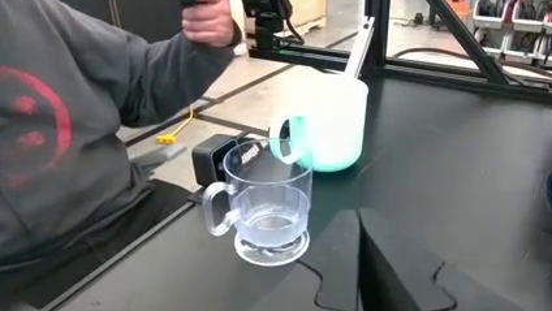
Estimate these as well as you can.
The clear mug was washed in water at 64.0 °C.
Q: Find the distance between the grey sweatshirt at x=13, y=141 and the spot at x=547, y=93. Report lengths in millimetres. Tell me briefly.
A: It comes to 818 millimeters.
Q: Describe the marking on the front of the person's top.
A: It has a red line drawing that looks like part of a round face.
Q: Which one is closer up, the spot at x=357, y=82 or the grey sweatshirt at x=13, y=141? Tell me briefly.
A: Closer: the spot at x=357, y=82
Q: please estimate depth for the spot at x=513, y=204
Report lengths in millimetres. Tell me briefly.
A: Its depth is about 407 millimeters.
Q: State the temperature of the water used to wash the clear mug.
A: 64.0 °C
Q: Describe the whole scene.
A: A clear mug with a handle stands on a black tabletop, in front of a pale mint-green container and a small black box. A person in a dark grey sweatshirt sits at the left with one hand raised. Behind them is a workshop-like area with a black frame, a light floor and shelving.
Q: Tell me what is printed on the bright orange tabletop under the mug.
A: The tabletop is black, not orange, and no print is visible on it.
Q: How far away from the viewer does the spot at x=96, y=256 sit? Report lengths in millimetres. Tell me briefly.
A: Approximately 713 millimeters.
